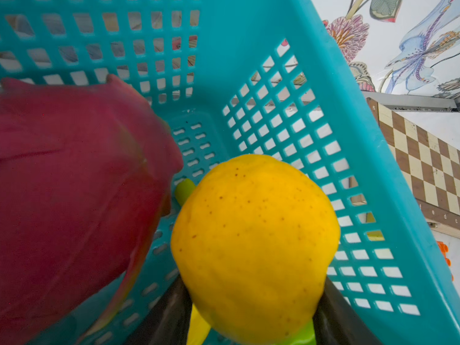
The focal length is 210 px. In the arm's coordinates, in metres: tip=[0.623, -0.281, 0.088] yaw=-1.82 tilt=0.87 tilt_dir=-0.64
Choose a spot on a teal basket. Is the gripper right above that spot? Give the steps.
Teal basket: at (191, 43)
Where the gripper would land: (250, 283)
Offset right in the picture ≈ -0.035 m
Offset up in the picture ≈ 0.128 m
Picture right, in the arm's axes = (cos(yaw), sin(yaw)) = (cos(-1.82), sin(-1.82)) = (-0.247, -0.969)
Picture up, in the arm's axes = (-sin(yaw), cos(yaw)) = (0.969, -0.247)
Move = offset right × picture right + offset up × picture up = -0.035 × (-0.247, -0.969) + 0.128 × (0.969, -0.247) = (0.133, 0.002) m
New position = tip + move = (0.623, -0.281) + (0.133, 0.002) = (0.756, -0.279) m
Distance to move = √(0.133² + 0.002²) = 0.133 m
Lined up (within 0.02 m)? 0.133 ≥ 0.02, so no
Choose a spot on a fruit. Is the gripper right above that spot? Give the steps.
Fruit: at (256, 235)
Where the gripper would land: (250, 283)
Offset right in the picture ≈ -0.011 m (measured parallel to the ground, though from here the point appears right of the landing spot)
Offset up in the picture ≈ 0.020 m
Picture right, in the arm's axes = (cos(yaw), sin(yaw)) = (cos(-1.82), sin(-1.82)) = (-0.247, -0.969)
Picture up, in the arm's axes = (-sin(yaw), cos(yaw)) = (0.969, -0.247)
Move = offset right × picture right + offset up × picture up = -0.011 × (-0.247, -0.969) + 0.020 × (0.969, -0.247) = (0.022, 0.006) m
New position = tip + move = (0.623, -0.281) + (0.022, 0.006) = (0.645, -0.275) m
Distance to move = √(0.022² + 0.006²) = 0.023 m
Lined up (within 0.02 m)? 0.023 ≥ 0.02, so no
